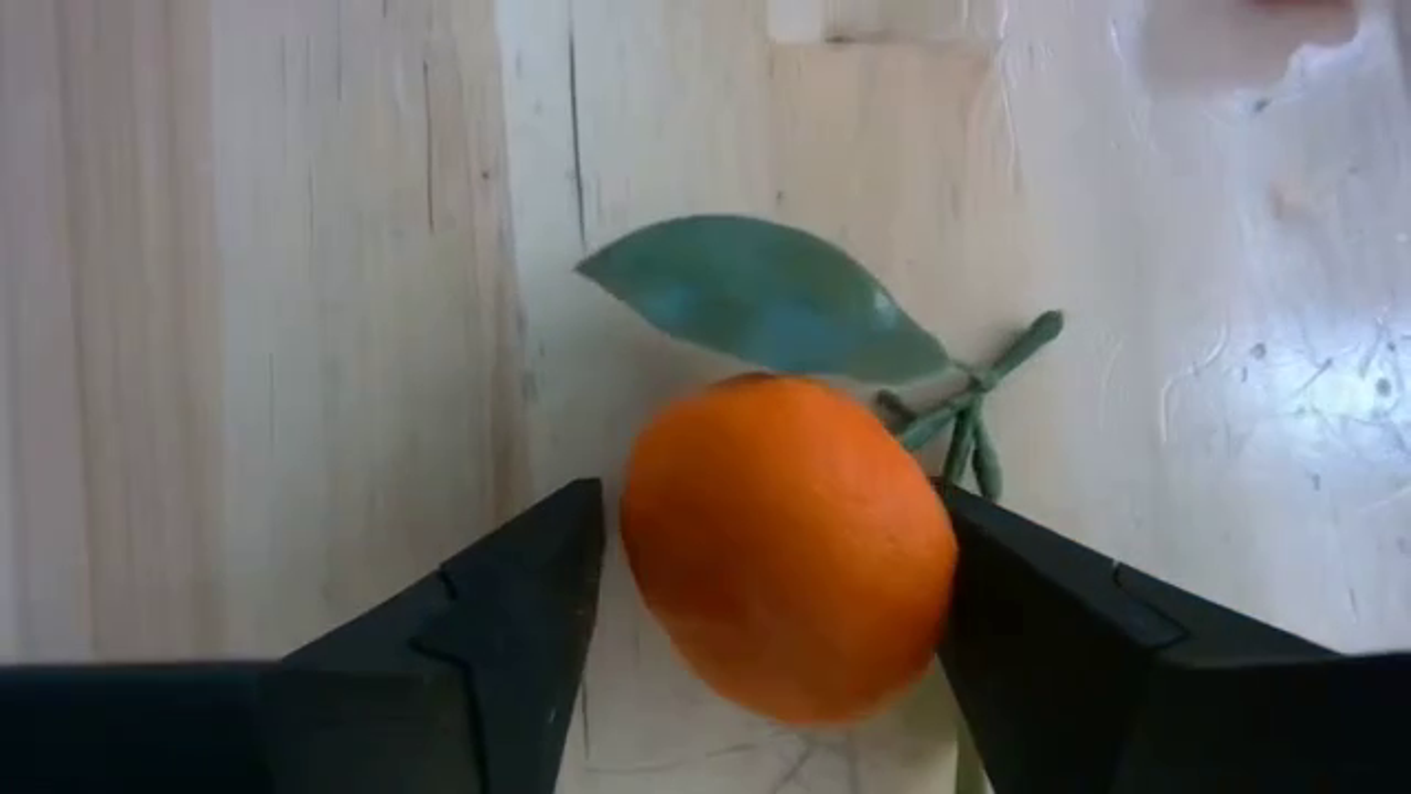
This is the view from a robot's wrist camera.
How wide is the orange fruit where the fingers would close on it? 3.6 cm, roughly.
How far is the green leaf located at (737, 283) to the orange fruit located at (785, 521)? ~3.3 cm
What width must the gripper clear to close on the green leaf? Close to 1.9 cm.
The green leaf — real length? I'd guess 5.0 cm.
